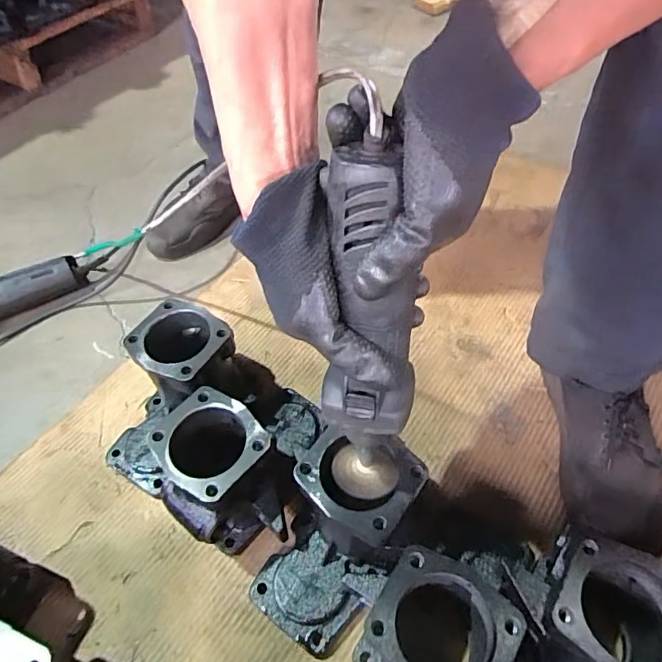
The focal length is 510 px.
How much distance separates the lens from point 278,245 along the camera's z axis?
296 mm

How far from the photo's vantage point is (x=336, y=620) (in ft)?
1.570

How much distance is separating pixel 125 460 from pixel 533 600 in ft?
1.455

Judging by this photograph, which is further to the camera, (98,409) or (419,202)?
(98,409)

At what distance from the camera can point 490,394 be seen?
62.7 centimetres

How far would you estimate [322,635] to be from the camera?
47.5 cm

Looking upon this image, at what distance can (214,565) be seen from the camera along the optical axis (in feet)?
1.729

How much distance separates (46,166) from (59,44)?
1.239 feet

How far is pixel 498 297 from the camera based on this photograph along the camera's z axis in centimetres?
71.5

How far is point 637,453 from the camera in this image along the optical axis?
51.3 centimetres

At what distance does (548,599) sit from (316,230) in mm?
370

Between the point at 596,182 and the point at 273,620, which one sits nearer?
the point at 596,182

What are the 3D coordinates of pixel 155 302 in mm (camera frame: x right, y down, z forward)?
(-258, -42, 748)

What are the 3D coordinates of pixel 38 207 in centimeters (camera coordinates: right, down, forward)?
(-53.0, -22.4, 92.2)

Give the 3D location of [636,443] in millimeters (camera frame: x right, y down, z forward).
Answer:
(312, 115, 519)

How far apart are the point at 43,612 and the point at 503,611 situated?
0.439m

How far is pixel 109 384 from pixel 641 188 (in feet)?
2.051

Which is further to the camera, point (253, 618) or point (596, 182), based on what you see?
point (253, 618)

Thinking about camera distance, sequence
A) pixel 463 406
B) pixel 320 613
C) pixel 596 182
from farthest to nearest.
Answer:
1. pixel 463 406
2. pixel 320 613
3. pixel 596 182

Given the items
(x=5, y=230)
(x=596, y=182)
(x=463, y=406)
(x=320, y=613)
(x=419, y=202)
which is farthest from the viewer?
(x=5, y=230)

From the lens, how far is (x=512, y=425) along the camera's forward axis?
1.971 feet

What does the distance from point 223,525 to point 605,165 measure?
46.0 cm

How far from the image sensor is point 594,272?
0.440 metres
